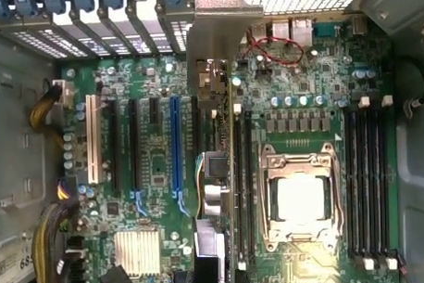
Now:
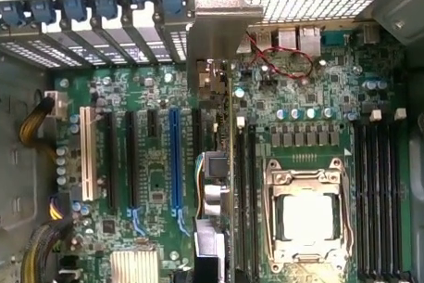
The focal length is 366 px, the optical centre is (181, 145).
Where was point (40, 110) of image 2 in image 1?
[49, 97]
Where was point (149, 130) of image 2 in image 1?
[151, 117]
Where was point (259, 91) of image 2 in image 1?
[255, 80]
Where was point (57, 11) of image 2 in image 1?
[67, 2]
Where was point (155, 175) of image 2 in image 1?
[156, 160]
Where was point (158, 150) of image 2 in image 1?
[160, 136]
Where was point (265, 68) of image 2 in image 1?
[260, 58]
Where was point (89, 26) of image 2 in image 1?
[96, 17]
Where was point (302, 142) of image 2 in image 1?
[295, 128]
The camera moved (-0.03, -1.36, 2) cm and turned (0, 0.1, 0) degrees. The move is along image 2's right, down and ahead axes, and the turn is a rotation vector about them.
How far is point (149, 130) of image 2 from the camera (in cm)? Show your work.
In image 1: (151, 117)
Lens distortion: small
With the camera's turn undone = (151, 117) rotated by (0, -0.1, 0) degrees = (150, 117)
Shift in y = 117 - 130 = -13 px
Pixels from centre = 117 - 145 = -28 px
Depth = (focal length * move down - pixels from centre * move ahead) / shift = (366 * (-1.36) - (-28) * 2) / (-13) = (-497.76 - (-56)) / (-13) = -441.76 / (-13) = 34.0 cm
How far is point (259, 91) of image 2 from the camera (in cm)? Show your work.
In image 1: (255, 80)
Lens distortion: small
With the camera's turn undone = (255, 80) rotated by (0, -0.1, 0) degrees = (254, 80)
Shift in y = 80 - 91 = -11 px
Pixels from centre = 80 - 145 = -65 px
Depth = (focal length * move down - pixels from centre * move ahead) / shift = (366 * (-1.36) - (-65) * 2) / (-11) = (-497.76 - (-130)) / (-11) = -367.76 / (-11) = 33.4 cm
